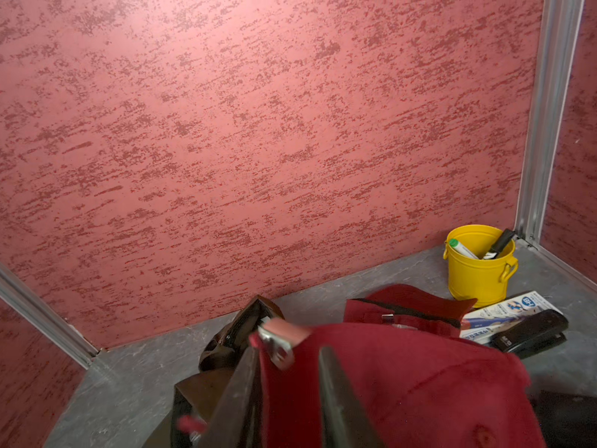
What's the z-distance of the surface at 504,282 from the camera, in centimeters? 45.1
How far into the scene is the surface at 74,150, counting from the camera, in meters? 0.449
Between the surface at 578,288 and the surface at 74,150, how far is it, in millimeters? 938
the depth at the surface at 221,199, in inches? 20.5
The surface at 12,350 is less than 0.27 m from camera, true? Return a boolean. false
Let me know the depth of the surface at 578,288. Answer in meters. 0.462
